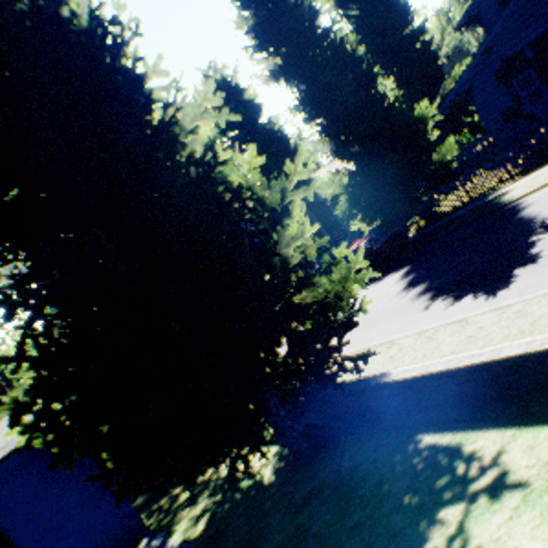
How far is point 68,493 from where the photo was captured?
46.3 feet

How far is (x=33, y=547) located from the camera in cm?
1359

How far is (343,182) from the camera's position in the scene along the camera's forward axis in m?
29.7

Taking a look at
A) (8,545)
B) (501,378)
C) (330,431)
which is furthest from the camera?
(8,545)

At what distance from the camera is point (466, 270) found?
1602 cm

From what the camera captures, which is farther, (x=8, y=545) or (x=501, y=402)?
(x=8, y=545)

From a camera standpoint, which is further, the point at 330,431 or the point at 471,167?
the point at 471,167

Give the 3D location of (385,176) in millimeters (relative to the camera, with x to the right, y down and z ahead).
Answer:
(5549, -4691, 27985)

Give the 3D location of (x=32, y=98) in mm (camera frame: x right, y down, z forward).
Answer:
(-3480, -2601, 9520)

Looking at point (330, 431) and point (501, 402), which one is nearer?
point (501, 402)

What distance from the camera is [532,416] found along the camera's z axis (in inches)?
277

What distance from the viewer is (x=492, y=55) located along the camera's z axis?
25.5m

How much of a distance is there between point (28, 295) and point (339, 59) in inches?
823

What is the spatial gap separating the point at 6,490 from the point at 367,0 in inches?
1899

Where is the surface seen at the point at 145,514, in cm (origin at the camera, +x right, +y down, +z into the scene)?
(-327, 639, 1611)

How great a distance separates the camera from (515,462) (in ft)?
21.2

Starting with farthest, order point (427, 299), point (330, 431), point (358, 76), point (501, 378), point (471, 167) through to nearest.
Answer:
point (471, 167) > point (358, 76) > point (427, 299) > point (330, 431) > point (501, 378)

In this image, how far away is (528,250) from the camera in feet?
44.7

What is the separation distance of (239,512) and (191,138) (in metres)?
7.65

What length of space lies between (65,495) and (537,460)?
447 inches

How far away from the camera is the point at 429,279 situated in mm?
18130

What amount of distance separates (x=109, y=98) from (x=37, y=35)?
4.88 feet

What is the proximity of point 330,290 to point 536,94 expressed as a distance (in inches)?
1174
